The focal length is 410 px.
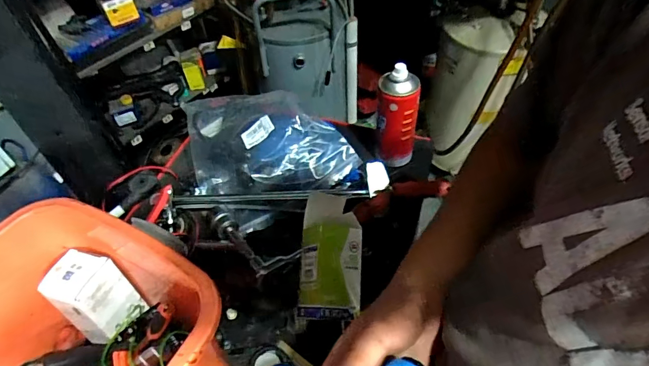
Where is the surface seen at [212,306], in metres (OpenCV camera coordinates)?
(-0.097, 0.106, 0.354)

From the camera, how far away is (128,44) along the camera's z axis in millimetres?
1626

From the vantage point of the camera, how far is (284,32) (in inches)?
58.21

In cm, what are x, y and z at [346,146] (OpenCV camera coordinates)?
(3.6, -6.1, 68.5)

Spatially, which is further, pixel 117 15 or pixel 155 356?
pixel 117 15

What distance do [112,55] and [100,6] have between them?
272 mm

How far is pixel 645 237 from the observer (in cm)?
20.0

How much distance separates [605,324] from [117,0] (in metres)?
1.581

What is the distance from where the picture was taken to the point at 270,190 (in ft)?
2.152

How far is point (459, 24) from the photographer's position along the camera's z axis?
1.440 metres

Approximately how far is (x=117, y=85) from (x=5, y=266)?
1488 millimetres

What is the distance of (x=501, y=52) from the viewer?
4.479ft

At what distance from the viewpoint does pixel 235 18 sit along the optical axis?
63.09 inches

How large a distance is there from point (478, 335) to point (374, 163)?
381 millimetres

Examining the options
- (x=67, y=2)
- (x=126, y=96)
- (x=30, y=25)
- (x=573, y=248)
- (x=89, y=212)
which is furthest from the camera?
(x=126, y=96)

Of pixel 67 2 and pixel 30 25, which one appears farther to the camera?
pixel 67 2

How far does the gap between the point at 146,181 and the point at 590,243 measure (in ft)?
2.058

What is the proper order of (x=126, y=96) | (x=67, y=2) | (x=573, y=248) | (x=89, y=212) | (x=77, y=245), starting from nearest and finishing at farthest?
(x=573, y=248) → (x=89, y=212) → (x=77, y=245) → (x=67, y=2) → (x=126, y=96)

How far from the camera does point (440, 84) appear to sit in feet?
4.819

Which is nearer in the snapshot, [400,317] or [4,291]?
[400,317]

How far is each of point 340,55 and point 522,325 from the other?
1.395m

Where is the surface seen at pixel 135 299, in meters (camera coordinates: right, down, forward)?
(-0.230, 0.142, 0.500)

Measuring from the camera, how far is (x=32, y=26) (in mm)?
1155
